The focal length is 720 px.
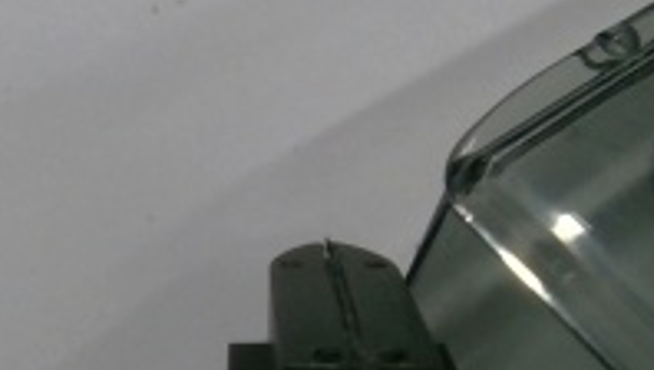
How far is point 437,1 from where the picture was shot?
0.164 meters

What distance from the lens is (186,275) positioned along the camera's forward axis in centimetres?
11.7

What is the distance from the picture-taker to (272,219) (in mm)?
126

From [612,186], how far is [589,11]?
0.171 ft

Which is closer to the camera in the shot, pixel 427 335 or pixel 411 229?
pixel 427 335

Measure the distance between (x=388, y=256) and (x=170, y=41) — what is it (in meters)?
0.070

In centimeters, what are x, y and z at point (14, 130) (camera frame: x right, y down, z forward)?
(-5.8, -1.0, 12.9)

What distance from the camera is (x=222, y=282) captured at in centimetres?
11.8

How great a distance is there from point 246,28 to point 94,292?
6.6 cm

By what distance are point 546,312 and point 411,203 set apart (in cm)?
2.9

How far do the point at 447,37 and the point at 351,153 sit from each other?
1.52 inches

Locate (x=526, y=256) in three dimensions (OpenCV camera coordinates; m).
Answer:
(0.031, 0.012, 0.117)

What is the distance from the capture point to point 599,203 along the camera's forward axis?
13.0cm

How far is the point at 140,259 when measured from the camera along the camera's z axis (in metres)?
0.118

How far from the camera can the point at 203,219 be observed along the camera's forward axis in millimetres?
124

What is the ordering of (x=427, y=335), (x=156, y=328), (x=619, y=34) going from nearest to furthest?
(x=427, y=335) < (x=156, y=328) < (x=619, y=34)

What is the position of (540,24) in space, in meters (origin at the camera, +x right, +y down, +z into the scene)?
(0.045, -0.034, 0.164)

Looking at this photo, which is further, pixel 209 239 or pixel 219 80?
pixel 219 80

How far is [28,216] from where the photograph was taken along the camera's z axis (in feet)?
0.391

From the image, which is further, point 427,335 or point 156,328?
point 156,328

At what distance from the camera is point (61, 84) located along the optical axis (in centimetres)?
13.7

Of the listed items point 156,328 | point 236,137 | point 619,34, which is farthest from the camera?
point 619,34
